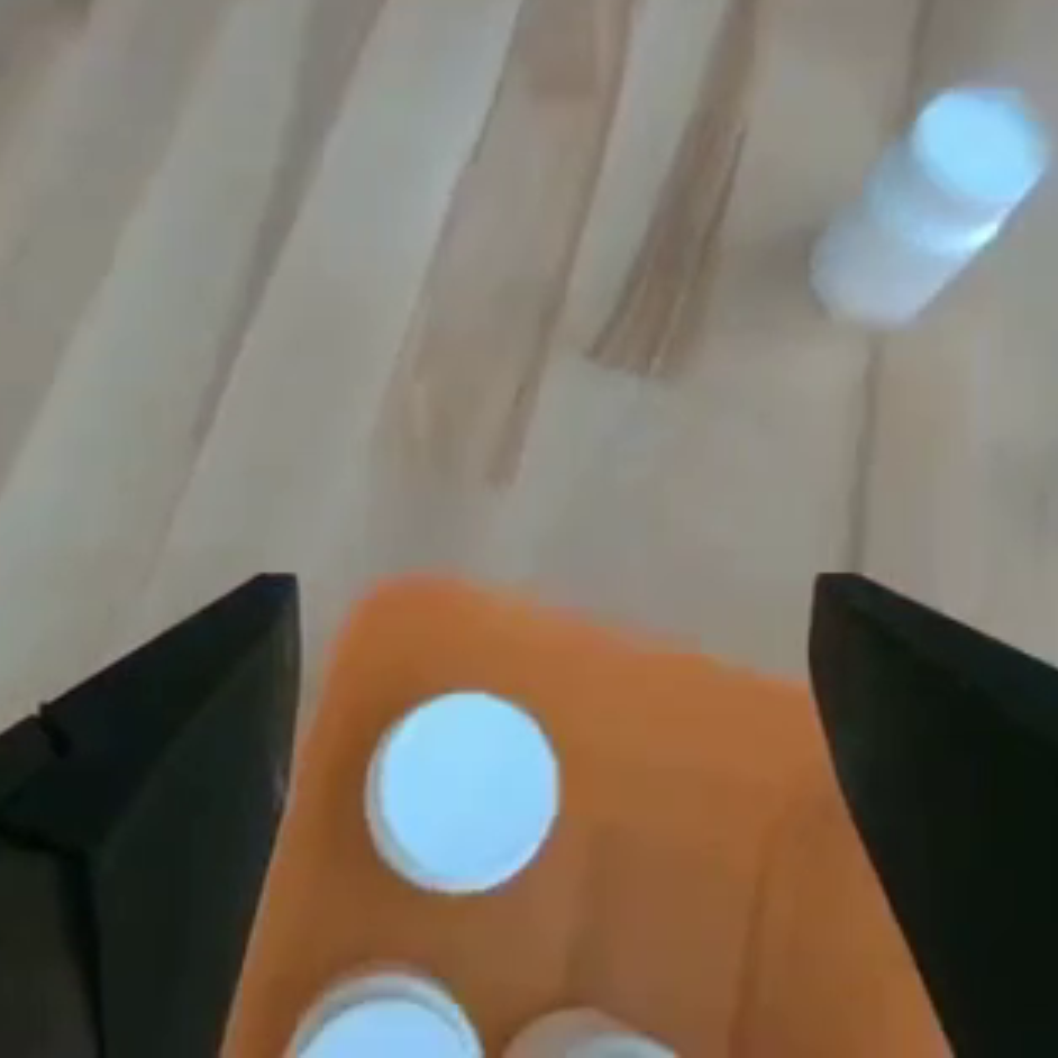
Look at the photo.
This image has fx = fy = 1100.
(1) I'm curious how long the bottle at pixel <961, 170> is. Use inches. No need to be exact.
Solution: 3
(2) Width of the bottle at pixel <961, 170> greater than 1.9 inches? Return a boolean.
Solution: false
